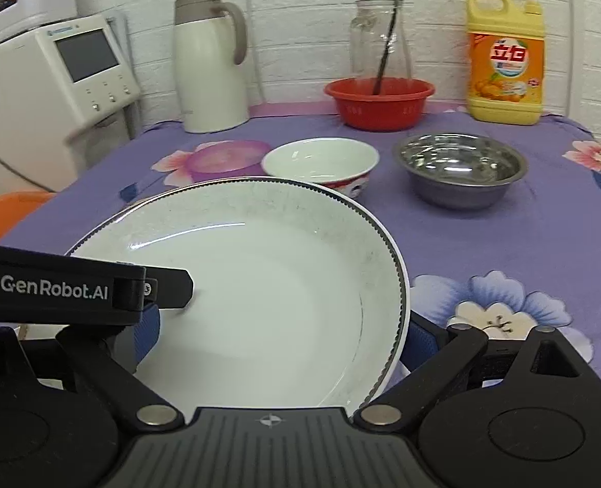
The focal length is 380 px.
What depth would a depth sensor at the camera report for the spot at pixel 186,71 (inches)?

about 24 inches

Depth to the spot at pixel 201,339, please. Give it in inches.

about 6 inches

Need the closer of the spot at pixel 5,59 and the spot at pixel 359,361 to the camera.

the spot at pixel 359,361

how far away is the spot at pixel 243,39 from the camera in this shot
Give it in inches.

about 22 inches

Give the depth of the spot at pixel 204,294 relative to the camera. Give it in inches.

about 6 inches

The spot at pixel 527,63: more than 41 inches from the lens or not? True or false?

false

